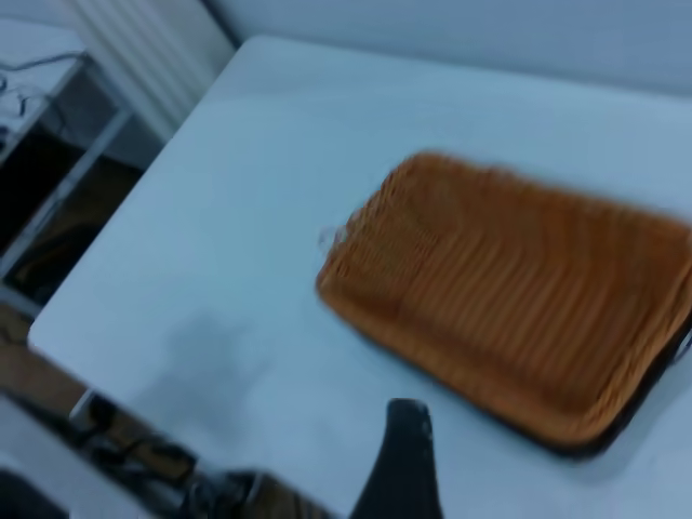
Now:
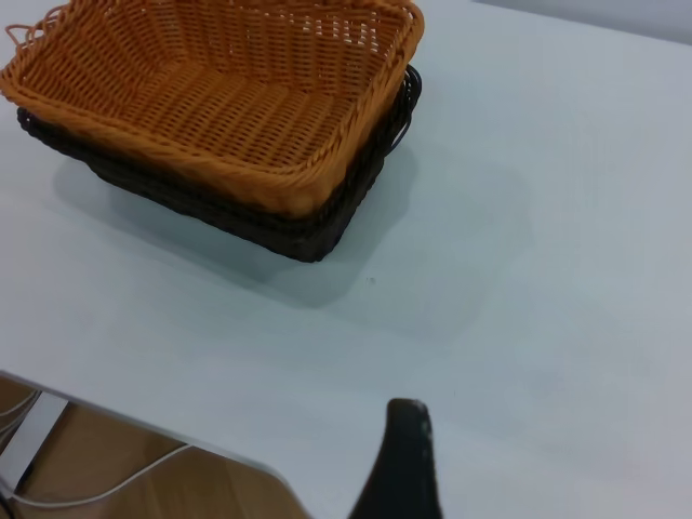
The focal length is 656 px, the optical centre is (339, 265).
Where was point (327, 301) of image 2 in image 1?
[600, 487]
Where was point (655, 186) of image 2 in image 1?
out of view
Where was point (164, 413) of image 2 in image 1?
out of view
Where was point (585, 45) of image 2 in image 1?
out of view
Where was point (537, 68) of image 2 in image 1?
out of view
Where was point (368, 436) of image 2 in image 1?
out of view
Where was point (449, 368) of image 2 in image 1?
out of view
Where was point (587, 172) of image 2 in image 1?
out of view
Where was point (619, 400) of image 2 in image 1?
out of view
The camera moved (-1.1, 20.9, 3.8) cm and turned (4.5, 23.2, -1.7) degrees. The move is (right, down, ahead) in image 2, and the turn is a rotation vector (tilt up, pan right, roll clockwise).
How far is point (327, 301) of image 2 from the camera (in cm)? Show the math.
In image 1: (600, 487)
Lens distortion: small
With the camera's turn undone = (600, 487) rotated by (-4.5, -23.2, 1.7) degrees = (318, 532)
Disparity in y = 532 - 301 = 231 px
Pixels from centre = 532 - 265 = 267 px
Depth = (focal length * move down - pixels from centre * move ahead) / disparity = (656 * 20.9 - 267 * 3.8) / 231 = (13710.4 - 1014.6) / 231 = 12695.8 / 231 = 55.0 cm
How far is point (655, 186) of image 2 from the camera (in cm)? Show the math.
In image 1: out of view, so can't triangulate
Depth by eye ~ 61.8 cm
